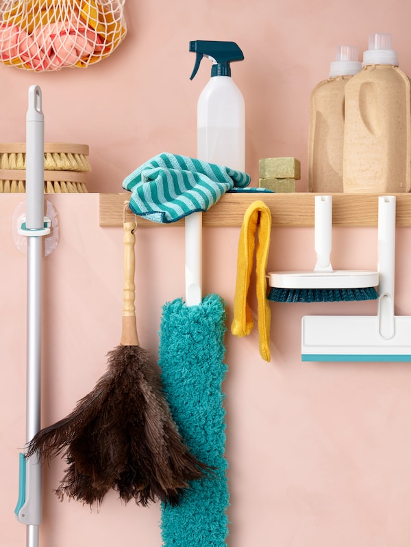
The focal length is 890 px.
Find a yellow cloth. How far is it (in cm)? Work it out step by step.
Pixel: (244, 273)
Edges: (255, 202), (262, 357)
Size in the image = sqrt((262 - 255)^2 + (357 - 202)^2) = 155 px
Real size: about 23.3 cm
Depth = focal length * real size / size in the image = 890 * 23.3 / 155 = 133.8 cm
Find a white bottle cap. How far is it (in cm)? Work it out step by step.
Pixel: (380, 50)
Edges: (379, 32), (380, 63)
Size in the image = sqrt((380 - 379)^2 + (63 - 32)^2) = 31 px
Real size: about 5.0 cm
Depth = focal length * real size / size in the image = 890 * 5.0 / 31 = 143.5 cm
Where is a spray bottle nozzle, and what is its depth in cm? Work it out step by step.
Pixel: (216, 55)
Edges: (190, 50), (243, 58)
Size in the image = sqrt((243 - 190)^2 + (58 - 50)^2) = 54 px
Real size: about 8.9 cm
Depth = focal length * real size / size in the image = 890 * 8.9 / 54 = 146.7 cm
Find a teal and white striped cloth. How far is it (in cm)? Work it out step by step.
Pixel: (179, 187)
Edges: (125, 189), (248, 177)
Size in the image = sqrt((248 - 125)^2 + (189 - 177)^2) = 124 px
Real size: about 18.4 cm
Depth = focal length * real size / size in the image = 890 * 18.4 / 124 = 132.1 cm
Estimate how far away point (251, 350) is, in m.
1.40
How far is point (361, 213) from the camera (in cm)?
137.0
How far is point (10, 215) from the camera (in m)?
1.40
